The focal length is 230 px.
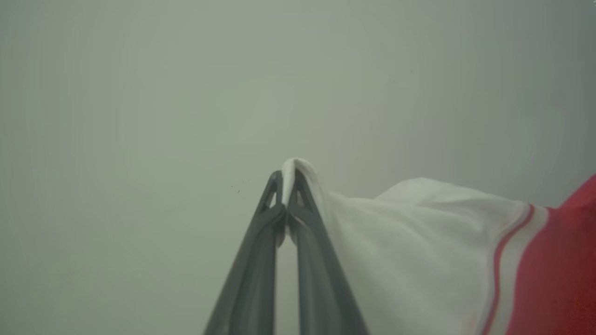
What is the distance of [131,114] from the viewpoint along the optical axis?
1.131 ft

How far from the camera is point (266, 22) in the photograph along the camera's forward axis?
1.271 feet

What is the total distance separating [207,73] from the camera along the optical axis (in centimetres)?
36.8

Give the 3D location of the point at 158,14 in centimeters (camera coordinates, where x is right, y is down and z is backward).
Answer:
(-22.7, -23.4, -36.1)

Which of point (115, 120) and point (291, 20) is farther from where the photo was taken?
point (291, 20)

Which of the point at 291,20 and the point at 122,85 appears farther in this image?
the point at 291,20

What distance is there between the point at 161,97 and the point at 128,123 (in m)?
0.063

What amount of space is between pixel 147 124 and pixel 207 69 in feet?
0.419

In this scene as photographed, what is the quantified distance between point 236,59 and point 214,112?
3.74 inches

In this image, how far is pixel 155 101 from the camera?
351mm

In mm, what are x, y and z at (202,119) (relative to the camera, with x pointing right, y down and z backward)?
(-150, -62, -361)

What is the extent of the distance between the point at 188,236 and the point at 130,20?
37.1cm

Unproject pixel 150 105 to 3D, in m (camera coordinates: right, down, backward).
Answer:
(-0.229, -0.083, -0.350)

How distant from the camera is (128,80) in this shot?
1.140 feet

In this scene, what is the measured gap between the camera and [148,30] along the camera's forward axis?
358 millimetres

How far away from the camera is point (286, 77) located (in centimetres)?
38.4

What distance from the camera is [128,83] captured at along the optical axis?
34.7 cm

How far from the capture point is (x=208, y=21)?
37.3 centimetres

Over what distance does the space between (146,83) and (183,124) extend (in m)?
0.086
